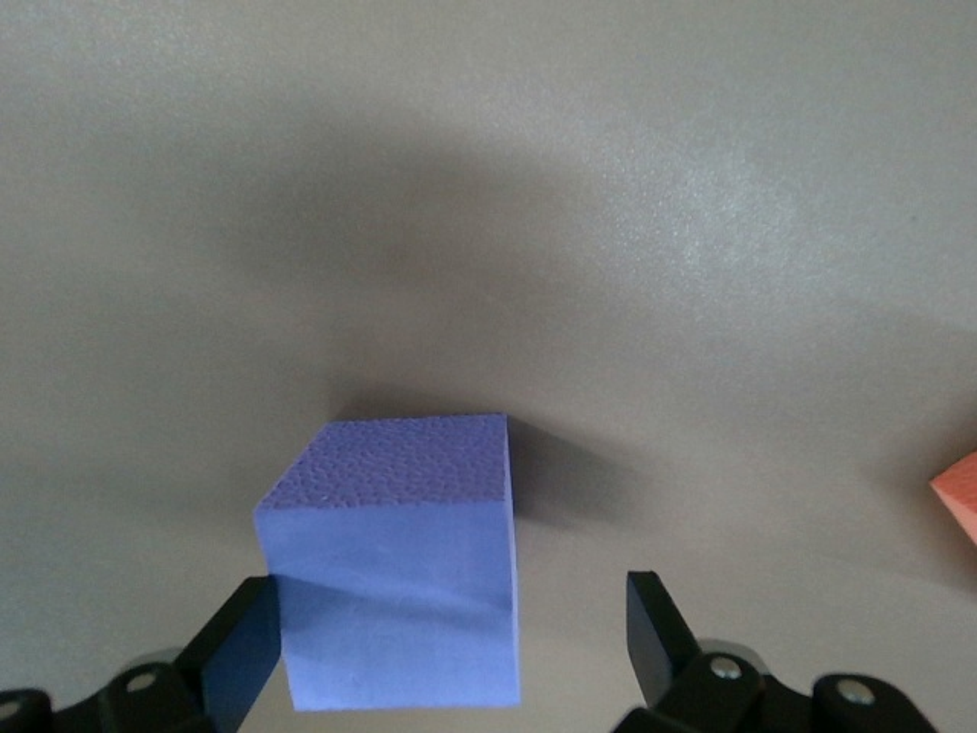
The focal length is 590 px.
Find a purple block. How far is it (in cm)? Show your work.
Location: (385, 527)
Endpoints: (270, 571), (514, 559)
Apparent size = √((514 − 270)² + (571 − 559)²) = 244 px
True size ≈ 5.9 cm
Distance = focal length × true size ÷ apparent size = 590 × 5.9 ÷ 244 = 14.3 cm
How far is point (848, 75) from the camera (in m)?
0.16
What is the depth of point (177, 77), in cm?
16.9
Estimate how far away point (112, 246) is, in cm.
18.3
